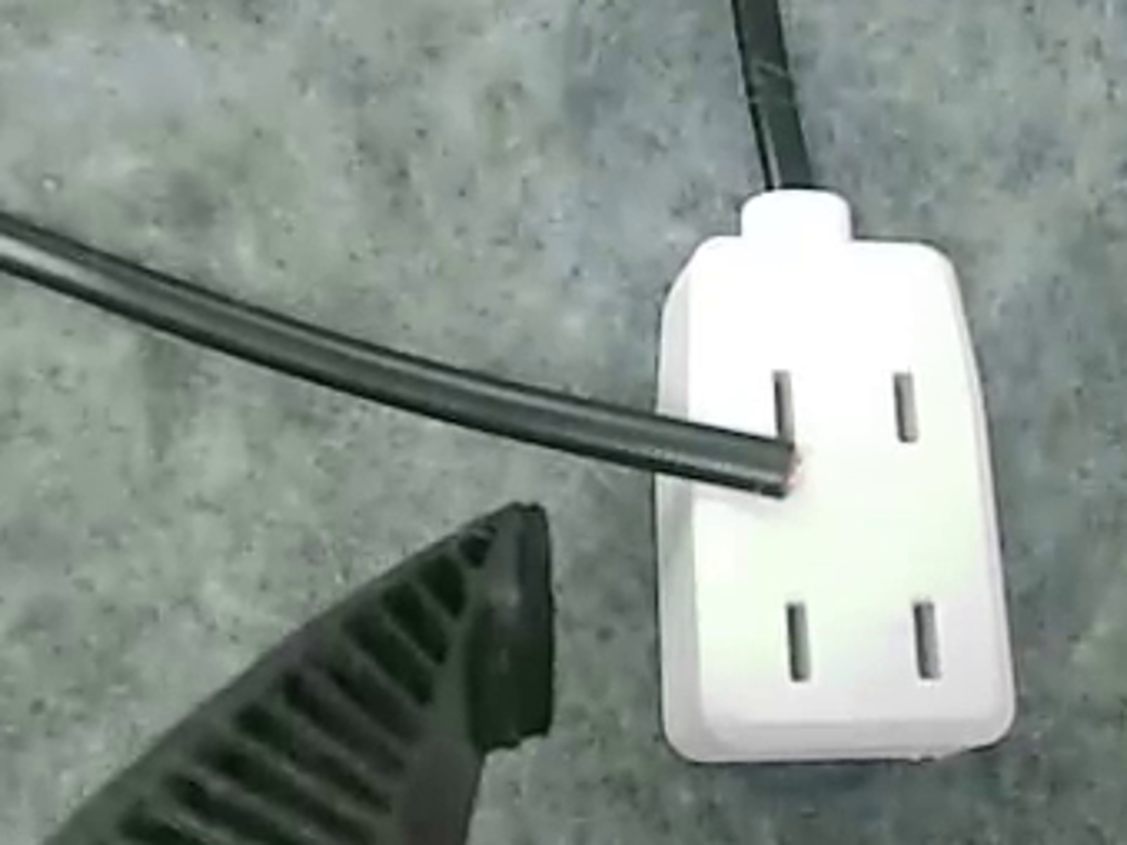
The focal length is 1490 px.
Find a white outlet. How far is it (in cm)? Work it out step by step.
Location: (839, 520)
Edges: (821, 193), (841, 758)
Size in the image = √((841 − 821)² + (758 − 193)²) = 565 px
Actual size ≈ 5.6 cm
Depth = focal length × actual size ÷ size in the image = 1490 × 5.6 ÷ 565 = 14.8 cm
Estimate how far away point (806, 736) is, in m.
0.134
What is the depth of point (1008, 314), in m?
0.168
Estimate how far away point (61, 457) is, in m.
0.145
